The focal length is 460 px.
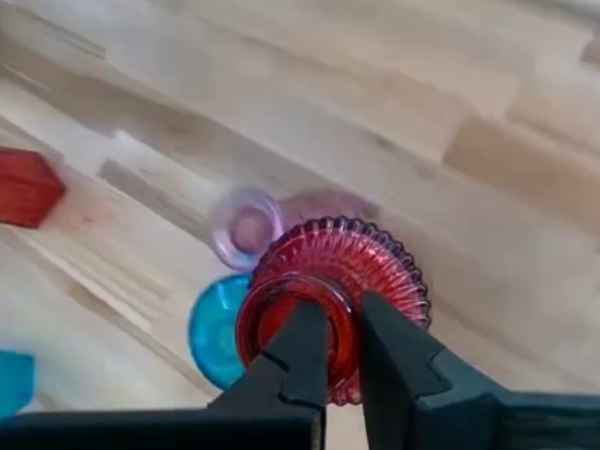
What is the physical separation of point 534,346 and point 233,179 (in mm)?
236

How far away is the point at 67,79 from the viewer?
412 mm

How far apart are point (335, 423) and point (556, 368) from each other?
0.15 metres

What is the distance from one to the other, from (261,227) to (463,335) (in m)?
0.17

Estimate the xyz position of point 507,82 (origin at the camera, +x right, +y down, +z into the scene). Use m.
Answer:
(0.134, -0.092, 0.298)

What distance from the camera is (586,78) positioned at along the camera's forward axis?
28.4 centimetres

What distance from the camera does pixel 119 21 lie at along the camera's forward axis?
0.40 m

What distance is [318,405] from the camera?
0.06 metres

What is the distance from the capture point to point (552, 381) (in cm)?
27.7

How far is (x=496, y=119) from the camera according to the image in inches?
11.74

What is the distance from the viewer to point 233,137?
1.168 ft

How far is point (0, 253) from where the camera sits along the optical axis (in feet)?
1.39

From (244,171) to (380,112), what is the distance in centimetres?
10.9

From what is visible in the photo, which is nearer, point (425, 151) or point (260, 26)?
point (425, 151)

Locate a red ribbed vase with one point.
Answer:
(332, 281)

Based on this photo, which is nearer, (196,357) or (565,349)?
(196,357)

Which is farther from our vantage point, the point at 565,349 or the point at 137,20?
the point at 137,20

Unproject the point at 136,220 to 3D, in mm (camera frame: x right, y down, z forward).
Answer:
(-136, -3, 378)
